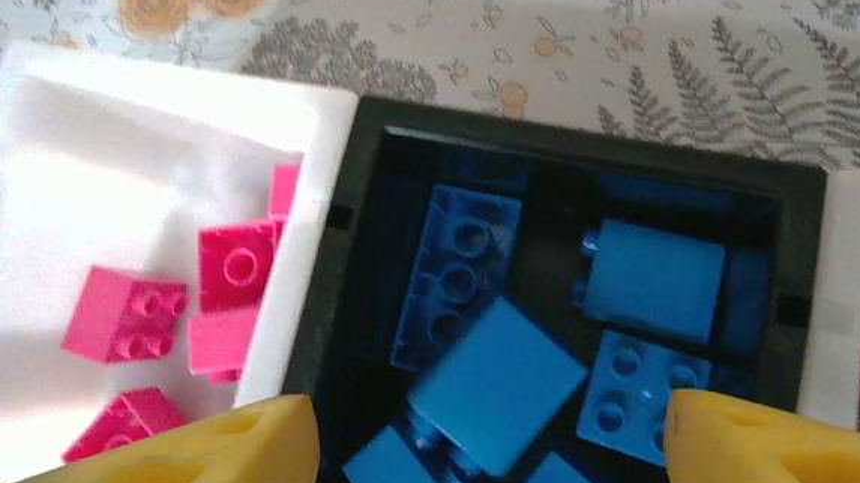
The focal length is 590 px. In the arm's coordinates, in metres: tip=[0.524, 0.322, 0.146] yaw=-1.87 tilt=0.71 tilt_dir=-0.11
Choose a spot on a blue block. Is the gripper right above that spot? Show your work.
Blue block: at (505, 378)
Where the gripper would land: (532, 392)
Offset right in the image ≈ -0.008 m
Offset up in the image ≈ 0.004 m
Image right, in the arm's axes = (cos(yaw), sin(yaw)) = (cos(-1.87), sin(-1.87)) = (-0.295, -0.956)
Image up, in the arm's axes = (-sin(yaw), cos(yaw)) = (0.956, -0.295)
Move = offset right · image right + offset up · image up = -0.008 · (-0.295, -0.956) + 0.004 · (0.956, -0.295) = (0.006, 0.006) m
Target = tip + move = (0.524, 0.322) + (0.006, 0.006) = (0.530, 0.328) m
Length of the move = √(0.006² + 0.006²) = 0.008 m
Lined up (within 0.02 m)? 0.008 < 0.02, so yes
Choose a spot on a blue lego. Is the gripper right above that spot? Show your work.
Blue lego: at (655, 281)
Where the gripper would land: (532, 392)
Offset right in the image ≈ 0.038 m
Offset up in the image ≈ 0.030 m
Image right, in the arm's axes = (cos(yaw), sin(yaw)) = (cos(-1.87), sin(-1.87)) = (-0.295, -0.956)
Image up, in the arm's axes = (-sin(yaw), cos(yaw)) = (0.956, -0.295)
Move = offset right · image right + offset up · image up = 0.038 · (-0.295, -0.956) + 0.030 · (0.956, -0.295) = (0.017, -0.045) m
Target = tip + move = (0.524, 0.322) + (0.017, -0.045) = (0.541, 0.277) m
Length of the move = √(0.017² + (-0.045)²) = 0.048 m
Lined up (within 0.02 m)? 0.048 ≥ 0.02, so no
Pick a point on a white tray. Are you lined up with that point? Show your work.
White tray: at (128, 155)
Where the gripper would land: (532, 392)
Offset right in the image ≈ -0.153 m
Offset up in the image ≈ 0.087 m
Image right, in the arm's axes = (cos(yaw), sin(yaw)) = (cos(-1.87), sin(-1.87)) = (-0.295, -0.956)
Image up, in the arm's axes = (-sin(yaw), cos(yaw)) = (0.956, -0.295)
Move = offset right · image right + offset up · image up = -0.153 · (-0.295, -0.956) + 0.087 · (0.956, -0.295) = (0.128, 0.121) m
Target = tip + move = (0.524, 0.322) + (0.128, 0.121) = (0.652, 0.443) m
Length of the move = √(0.128² + 0.121²) = 0.176 m
Lined up (within 0.02 m)? 0.176 ≥ 0.02, so no
